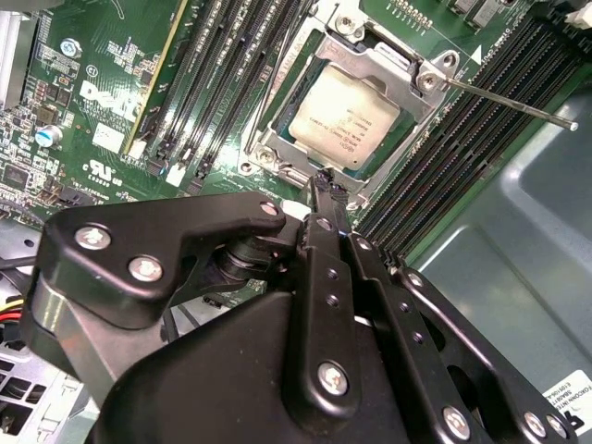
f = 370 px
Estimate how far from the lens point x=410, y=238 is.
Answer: 215 millimeters or so.
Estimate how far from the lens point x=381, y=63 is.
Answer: 160 millimeters or so.
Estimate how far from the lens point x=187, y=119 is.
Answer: 175 millimeters or so.
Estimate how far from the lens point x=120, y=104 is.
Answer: 173 millimeters or so.
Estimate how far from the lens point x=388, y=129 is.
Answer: 176 millimeters or so.
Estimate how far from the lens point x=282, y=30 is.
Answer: 158 millimeters or so.
